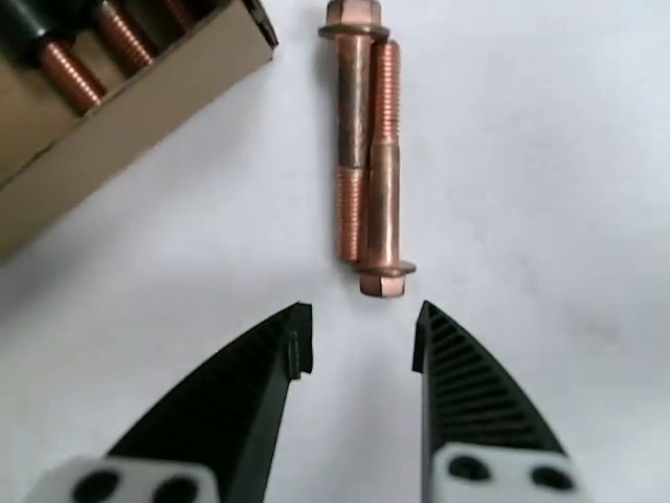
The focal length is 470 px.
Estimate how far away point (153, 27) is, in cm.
13.8
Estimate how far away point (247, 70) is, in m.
0.142
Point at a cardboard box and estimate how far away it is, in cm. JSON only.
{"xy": [59, 156], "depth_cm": 10.8}
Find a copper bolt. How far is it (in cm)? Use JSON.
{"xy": [68, 73], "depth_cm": 13.4}
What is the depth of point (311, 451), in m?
0.168
